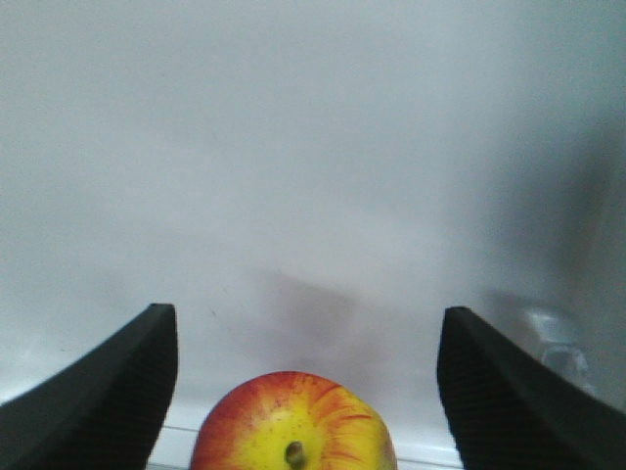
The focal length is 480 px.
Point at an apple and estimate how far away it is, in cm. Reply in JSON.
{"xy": [292, 431], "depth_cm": 16.9}
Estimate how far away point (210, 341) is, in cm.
21.7
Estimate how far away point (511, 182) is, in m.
0.176
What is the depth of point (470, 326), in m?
0.106
